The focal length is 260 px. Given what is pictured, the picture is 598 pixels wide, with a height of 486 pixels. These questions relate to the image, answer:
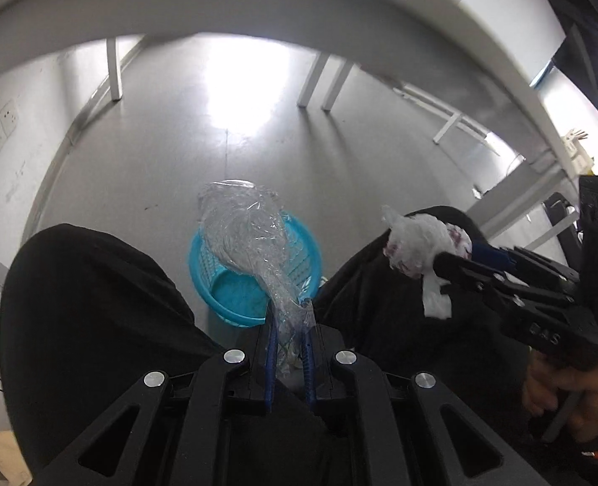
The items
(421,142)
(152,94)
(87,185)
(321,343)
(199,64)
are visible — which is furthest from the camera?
(421,142)

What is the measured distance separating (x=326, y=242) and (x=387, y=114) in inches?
49.75

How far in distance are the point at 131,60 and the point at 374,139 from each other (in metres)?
1.614

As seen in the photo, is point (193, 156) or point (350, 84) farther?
point (350, 84)

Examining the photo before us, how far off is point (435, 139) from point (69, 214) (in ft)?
7.135

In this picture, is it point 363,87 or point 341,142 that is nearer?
point 341,142

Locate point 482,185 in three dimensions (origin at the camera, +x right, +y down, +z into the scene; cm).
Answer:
(145.9, -45.6, 162.6)

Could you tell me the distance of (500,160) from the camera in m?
2.390

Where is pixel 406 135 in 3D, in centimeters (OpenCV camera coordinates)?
(71.4, -70.8, 149.6)

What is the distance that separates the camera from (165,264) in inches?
25.64

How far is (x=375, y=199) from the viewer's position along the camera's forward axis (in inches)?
41.44

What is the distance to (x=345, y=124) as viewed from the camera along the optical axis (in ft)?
4.229

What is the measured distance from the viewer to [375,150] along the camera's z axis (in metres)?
1.246

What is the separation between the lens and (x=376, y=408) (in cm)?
5.6

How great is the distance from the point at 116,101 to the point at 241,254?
1.321m

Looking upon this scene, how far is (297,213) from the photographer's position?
2.890ft

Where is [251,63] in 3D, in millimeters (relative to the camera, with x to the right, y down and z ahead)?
(-294, -1186, 1372)

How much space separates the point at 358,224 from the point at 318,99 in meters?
0.872

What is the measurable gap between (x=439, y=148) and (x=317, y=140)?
1.100m

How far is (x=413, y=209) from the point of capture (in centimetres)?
111.4

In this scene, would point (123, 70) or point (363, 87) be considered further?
point (363, 87)

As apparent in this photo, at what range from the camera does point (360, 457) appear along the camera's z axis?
0.043 meters

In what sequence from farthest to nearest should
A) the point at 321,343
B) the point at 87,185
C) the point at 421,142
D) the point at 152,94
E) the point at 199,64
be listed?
the point at 421,142 → the point at 199,64 → the point at 152,94 → the point at 87,185 → the point at 321,343
